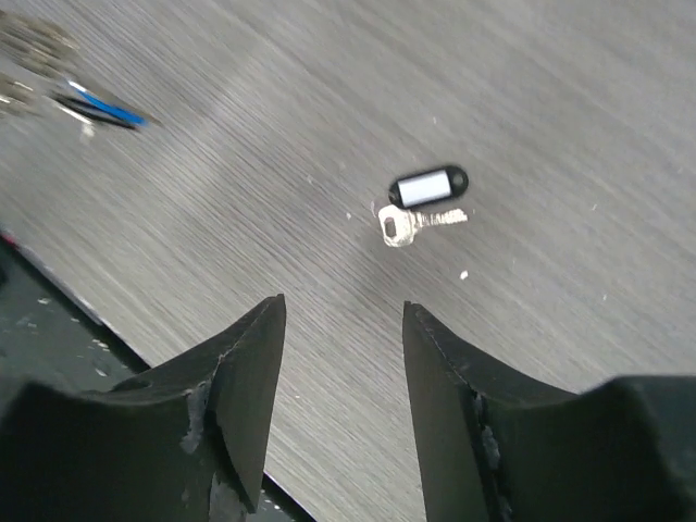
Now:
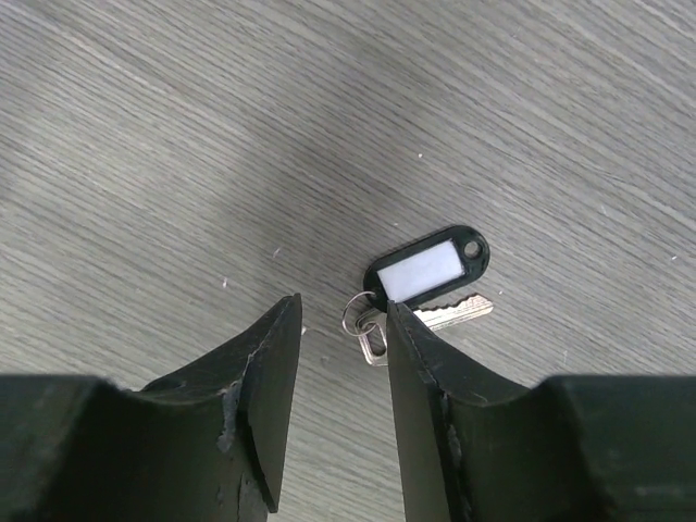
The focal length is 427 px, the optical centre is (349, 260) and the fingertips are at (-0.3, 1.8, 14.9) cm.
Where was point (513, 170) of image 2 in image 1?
[490, 136]
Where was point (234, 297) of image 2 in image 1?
[313, 189]
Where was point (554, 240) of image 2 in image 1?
[511, 184]
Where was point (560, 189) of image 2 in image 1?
[519, 152]
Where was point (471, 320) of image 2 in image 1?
[453, 227]
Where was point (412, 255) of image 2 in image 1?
[421, 177]
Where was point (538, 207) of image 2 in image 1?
[503, 161]
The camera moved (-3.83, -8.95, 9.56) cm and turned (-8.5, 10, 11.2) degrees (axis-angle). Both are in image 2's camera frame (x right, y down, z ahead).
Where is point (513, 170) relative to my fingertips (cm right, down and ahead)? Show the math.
In image 1: (490, 136)
Lens distortion: small
Corrected for the turn = (490, 136) rotated by (8.5, -10, -11.2) degrees = (384, 51)
Parallax in x = 384 - 513 = -129 px
Pixels from centre = 384 - 349 = 35 px
Depth = (focal length * move right - pixels from centre * move ahead) / parallax = (427 * (-3.83) - 35 * 9.56) / (-129) = (-1635.41 - 334.6) / (-129) = -1970.01 / (-129) = 15.3 cm
Right of the camera = (x - centre x) * depth / focal length = (513 - 349) * 15.3 / 427 = 5.9 cm
Down from the camera = (y - centre y) * depth / focal length = (170 - 260) * 15.3 / 427 = -3.2 cm
From the fingertips = (right, down, depth) - fingertips = (5.9, -3.2, 15.3) - (-0.3, 1.8, 14.9) = (6.2, -5.0, 0.4) cm
Would closing now pinch that exact spot? no
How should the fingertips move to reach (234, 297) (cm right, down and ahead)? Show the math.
In image 1: (313, 189)
Lens distortion: small
Corrected for the turn = (313, 189) rotated by (8.5, -10, -11.2) degrees = (213, 135)
Parallax in y = 135 - 297 = -162 px
Pixels from centre = 135 - 260 = -125 px
Depth = (focal length * move down - pixels from centre * move ahead) / parallax = (427 * (-8.95) - (-125) * 9.56) / (-162) = (-3821.65 - (-1195)) / (-162) = -2626.65 / (-162) = 16.2 cm
Right of the camera = (x - centre x) * depth / focal length = (234 - 349) * 16.2 / 427 = -4.4 cm
Down from the camera = (y - centre y) * depth / focal length = (297 - 260) * 16.2 / 427 = 1.4 cm
From the fingertips = (right, down, depth) - fingertips = (-4.4, 1.4, 16.2) - (-0.3, 1.8, 14.9) = (-4.1, -0.4, 1.3) cm
Would closing now pinch that exact spot? maybe
